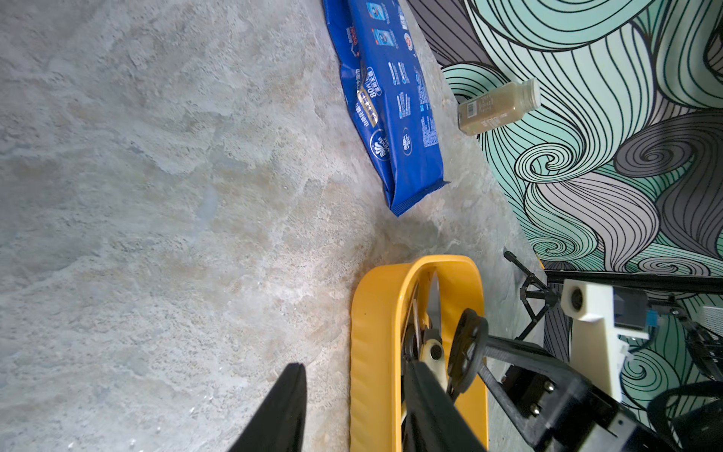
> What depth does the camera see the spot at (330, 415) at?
approx. 8.4 inches
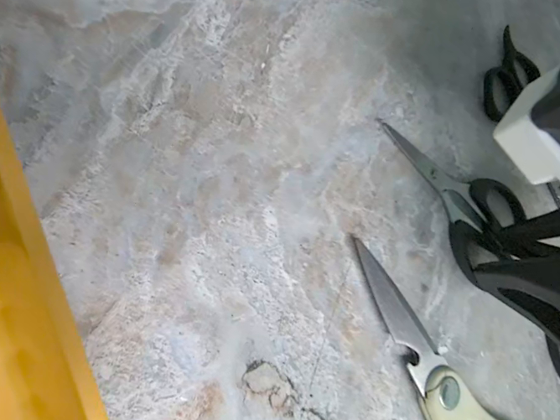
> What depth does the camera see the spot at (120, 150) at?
approx. 8.8 inches
